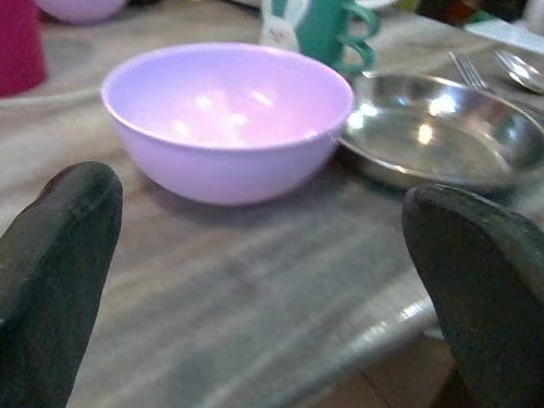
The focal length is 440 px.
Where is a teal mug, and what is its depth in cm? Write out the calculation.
Location: (312, 23)
Edges: (261, 11), (378, 30)
Size in the image = √((378 − 261)² + (30 − 11)²) = 119 px
Actual size ≈ 10.1 cm
Distance = focal length × actual size ÷ size in the image = 440 × 10.1 ÷ 119 = 37.3 cm
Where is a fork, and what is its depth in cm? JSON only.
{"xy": [469, 73], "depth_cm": 45.5}
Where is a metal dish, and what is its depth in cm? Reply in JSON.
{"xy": [417, 130], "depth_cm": 33.5}
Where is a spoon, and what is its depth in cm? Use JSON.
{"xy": [520, 72], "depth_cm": 44.2}
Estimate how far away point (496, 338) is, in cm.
7.0
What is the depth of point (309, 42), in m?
0.365
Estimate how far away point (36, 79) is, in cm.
38.9
